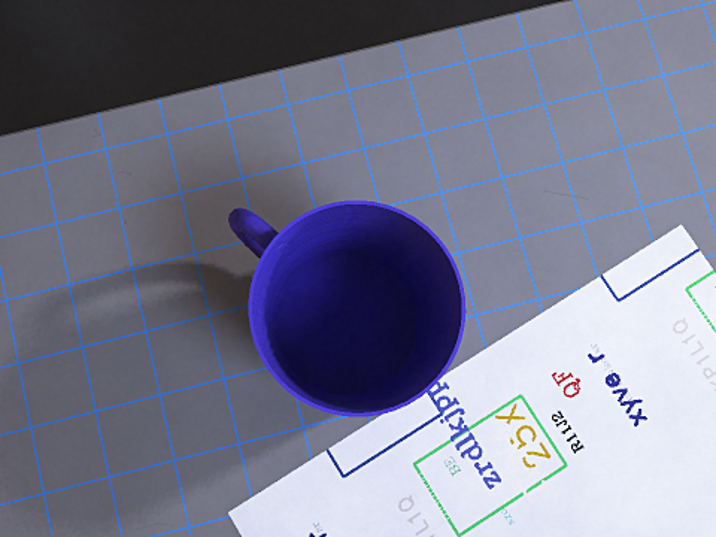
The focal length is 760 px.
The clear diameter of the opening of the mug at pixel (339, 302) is 87 mm.
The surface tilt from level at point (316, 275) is 0 degrees.
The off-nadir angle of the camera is 9 degrees.
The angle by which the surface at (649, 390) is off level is 0 degrees.
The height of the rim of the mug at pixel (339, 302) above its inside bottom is 102 mm.
